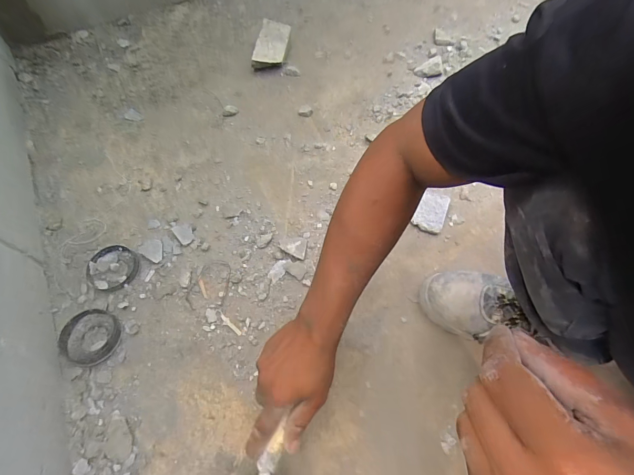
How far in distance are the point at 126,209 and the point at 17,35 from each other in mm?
815

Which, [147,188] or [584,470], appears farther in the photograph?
[147,188]

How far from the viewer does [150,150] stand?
2.515 ft

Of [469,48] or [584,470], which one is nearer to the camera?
[584,470]

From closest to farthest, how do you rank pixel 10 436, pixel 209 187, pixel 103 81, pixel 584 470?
pixel 584 470 → pixel 10 436 → pixel 209 187 → pixel 103 81

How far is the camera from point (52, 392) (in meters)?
0.485

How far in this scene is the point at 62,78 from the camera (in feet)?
3.047

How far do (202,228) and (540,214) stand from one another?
0.563 meters

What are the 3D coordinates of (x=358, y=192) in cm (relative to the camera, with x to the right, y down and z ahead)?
(4.1, -4.4, 32.8)

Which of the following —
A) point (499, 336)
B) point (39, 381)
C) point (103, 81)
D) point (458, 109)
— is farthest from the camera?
point (103, 81)

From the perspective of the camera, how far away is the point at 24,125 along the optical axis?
0.799 metres

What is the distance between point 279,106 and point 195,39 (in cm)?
43.8

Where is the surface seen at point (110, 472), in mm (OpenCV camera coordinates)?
(-277, 316, 452)

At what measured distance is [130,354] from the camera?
53.6cm

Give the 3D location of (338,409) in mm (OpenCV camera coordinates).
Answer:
(32, 253, 495)

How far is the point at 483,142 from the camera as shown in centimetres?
22.0

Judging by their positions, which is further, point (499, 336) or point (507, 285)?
point (507, 285)

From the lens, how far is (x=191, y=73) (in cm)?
90.5

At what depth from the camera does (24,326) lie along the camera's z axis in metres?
0.487

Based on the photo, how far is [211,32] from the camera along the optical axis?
1009 mm

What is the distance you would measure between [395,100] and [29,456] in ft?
2.945

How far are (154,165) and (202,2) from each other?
723 mm

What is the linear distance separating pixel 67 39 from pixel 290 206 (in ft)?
3.078
